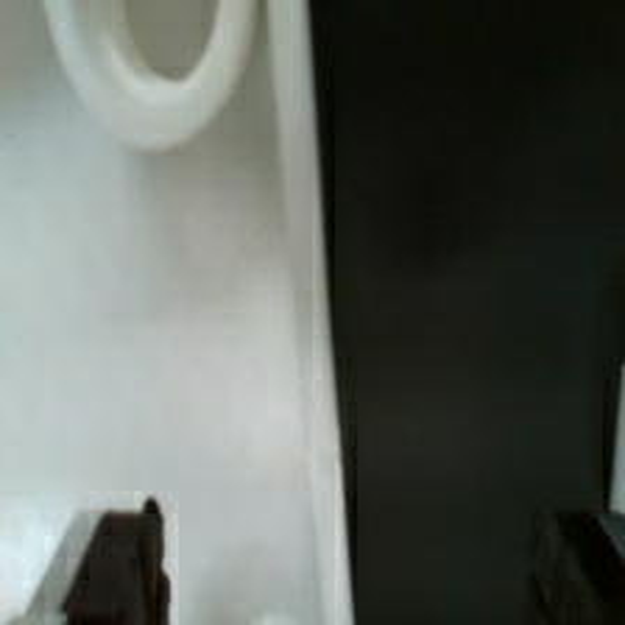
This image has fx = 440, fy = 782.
What's the length of the vector from point x=182, y=160 to point x=503, y=383? (Unit: cm)
=> Looks like 9.3 cm.
Work out how far point x=400, y=272 is from the camera's viewpoint. (Unit: cm)
=> Somewhere near 11.6 cm.
Estimate, in the real 3D scene, the distance from point x=562, y=299 to point x=464, y=244. (Unit: cm)
=> The distance is about 3.0 cm.
Camera distance of point x=562, y=299? (Unit: cm)
=> It's about 12.1 cm away.
What depth does the camera see point x=182, y=160 at? (Unit: cm)
=> Estimated at 10.6 cm.
distance from camera to point x=464, y=244? (Unit: cm)
=> Close to 11.6 cm.
please estimate depth for point x=503, y=383
(Unit: cm)
=> Maybe 12.5 cm.
Compute the depth of point x=152, y=341 in camera coordinates. (Unit: cm)
=> Approximately 11.5 cm.
